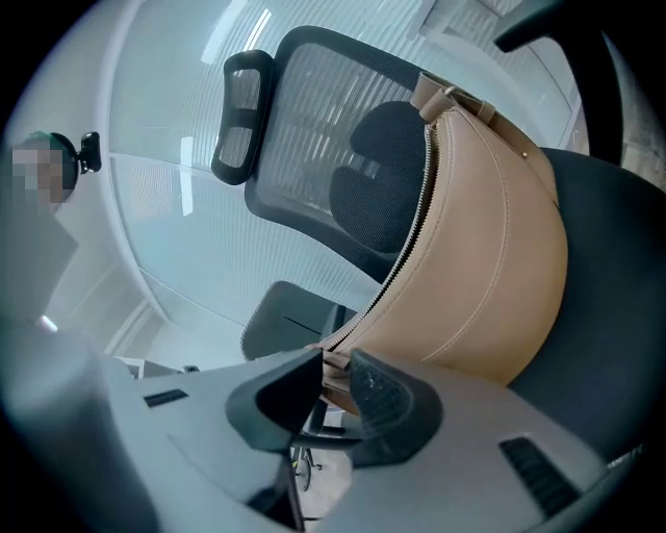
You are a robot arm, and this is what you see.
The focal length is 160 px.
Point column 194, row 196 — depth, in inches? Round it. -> 21 inches.
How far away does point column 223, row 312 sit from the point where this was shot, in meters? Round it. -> 1.07 meters.
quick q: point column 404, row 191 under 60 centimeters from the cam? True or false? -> True.
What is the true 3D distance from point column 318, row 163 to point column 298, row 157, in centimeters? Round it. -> 6 centimeters.
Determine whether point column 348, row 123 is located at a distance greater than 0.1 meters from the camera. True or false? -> True.
